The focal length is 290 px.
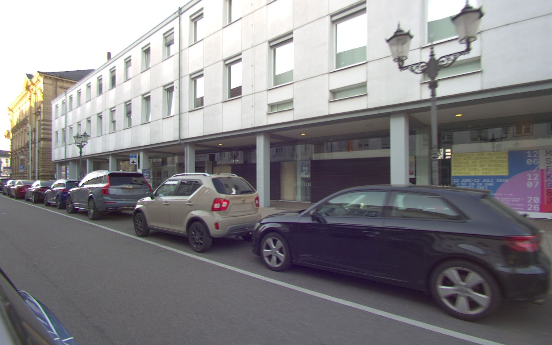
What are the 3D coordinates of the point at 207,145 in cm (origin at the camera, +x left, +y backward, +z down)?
(410, -1824, -163)

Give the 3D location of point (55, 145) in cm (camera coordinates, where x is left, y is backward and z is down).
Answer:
(2885, -3818, -332)

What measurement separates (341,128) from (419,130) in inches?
123

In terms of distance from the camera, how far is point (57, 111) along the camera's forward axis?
38390mm

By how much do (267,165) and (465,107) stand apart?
804 centimetres

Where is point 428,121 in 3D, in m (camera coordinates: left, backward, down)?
(-5.95, -10.87, -1.84)

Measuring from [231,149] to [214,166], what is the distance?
1.91 meters

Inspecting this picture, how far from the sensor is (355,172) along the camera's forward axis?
13.3 metres

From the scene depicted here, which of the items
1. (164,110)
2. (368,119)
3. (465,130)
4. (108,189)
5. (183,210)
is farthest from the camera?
(164,110)

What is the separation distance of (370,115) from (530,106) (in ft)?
14.9

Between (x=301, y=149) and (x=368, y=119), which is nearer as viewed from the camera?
(x=368, y=119)

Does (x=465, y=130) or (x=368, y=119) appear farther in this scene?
(x=465, y=130)

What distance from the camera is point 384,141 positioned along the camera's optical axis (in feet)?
53.5

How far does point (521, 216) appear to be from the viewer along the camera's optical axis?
2978 millimetres

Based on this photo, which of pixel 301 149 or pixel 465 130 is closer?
pixel 465 130

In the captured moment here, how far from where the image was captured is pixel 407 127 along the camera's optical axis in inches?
373

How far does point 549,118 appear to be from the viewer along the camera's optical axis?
1031cm

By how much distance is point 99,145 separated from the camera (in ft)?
88.8

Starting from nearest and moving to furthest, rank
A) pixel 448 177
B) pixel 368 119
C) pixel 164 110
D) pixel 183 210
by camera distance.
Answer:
pixel 183 210 → pixel 368 119 → pixel 448 177 → pixel 164 110

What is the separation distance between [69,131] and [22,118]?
37.4 m

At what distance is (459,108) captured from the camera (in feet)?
29.5

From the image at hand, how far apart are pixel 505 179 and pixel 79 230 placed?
1360cm

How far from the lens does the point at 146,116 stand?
21.5m
